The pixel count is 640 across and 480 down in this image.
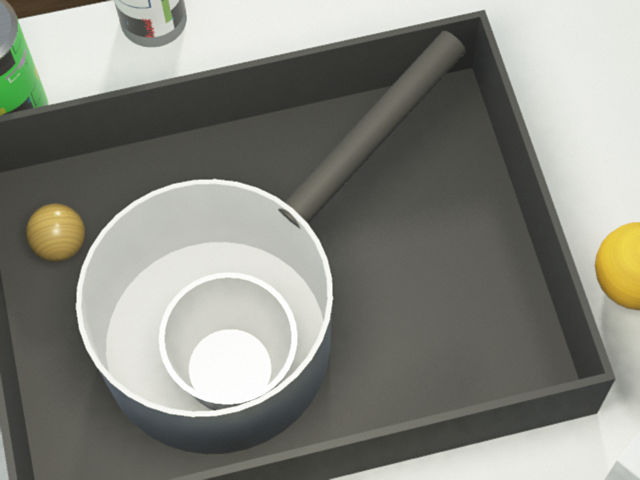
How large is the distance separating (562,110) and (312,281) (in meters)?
0.251

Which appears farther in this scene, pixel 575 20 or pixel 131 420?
pixel 575 20

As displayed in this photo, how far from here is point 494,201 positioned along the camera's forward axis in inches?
41.94

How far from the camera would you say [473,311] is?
3.373 feet

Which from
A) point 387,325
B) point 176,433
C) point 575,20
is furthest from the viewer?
point 575,20

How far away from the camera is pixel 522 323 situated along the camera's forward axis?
1.024 metres

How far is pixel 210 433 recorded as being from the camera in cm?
93.7

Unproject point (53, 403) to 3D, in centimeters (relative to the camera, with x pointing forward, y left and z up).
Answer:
(100.4, 19.0, -11.7)

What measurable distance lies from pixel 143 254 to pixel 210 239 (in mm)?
53

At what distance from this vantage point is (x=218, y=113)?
1.083m

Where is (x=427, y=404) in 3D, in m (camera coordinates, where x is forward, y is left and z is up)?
(0.999, -0.076, -0.117)

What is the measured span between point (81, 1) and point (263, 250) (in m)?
0.745

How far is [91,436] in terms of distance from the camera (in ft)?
3.259

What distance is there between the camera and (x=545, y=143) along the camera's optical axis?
1089 millimetres

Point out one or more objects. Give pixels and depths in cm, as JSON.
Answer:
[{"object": "pot", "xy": [228, 240], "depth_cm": 104.7}, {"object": "ball", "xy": [55, 232], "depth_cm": 101.6}]

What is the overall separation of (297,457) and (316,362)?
66 millimetres

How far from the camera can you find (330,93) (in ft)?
3.599

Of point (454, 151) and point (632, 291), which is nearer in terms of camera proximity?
point (632, 291)
